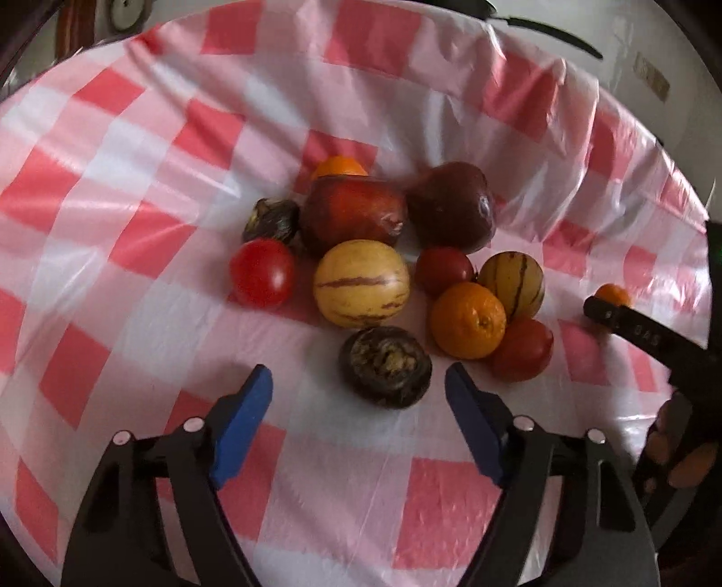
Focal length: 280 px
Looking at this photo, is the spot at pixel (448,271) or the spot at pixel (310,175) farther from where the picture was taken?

spot at pixel (310,175)

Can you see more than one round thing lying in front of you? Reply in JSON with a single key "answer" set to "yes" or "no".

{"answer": "yes"}

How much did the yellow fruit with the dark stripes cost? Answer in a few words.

I can't tell its price.

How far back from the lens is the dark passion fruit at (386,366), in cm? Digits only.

11.2

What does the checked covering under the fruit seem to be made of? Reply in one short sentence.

It seems to be made of thin, shiny plastic.

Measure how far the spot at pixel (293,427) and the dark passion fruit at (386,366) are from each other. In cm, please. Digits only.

4.9

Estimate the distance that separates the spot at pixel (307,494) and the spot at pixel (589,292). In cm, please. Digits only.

27.9

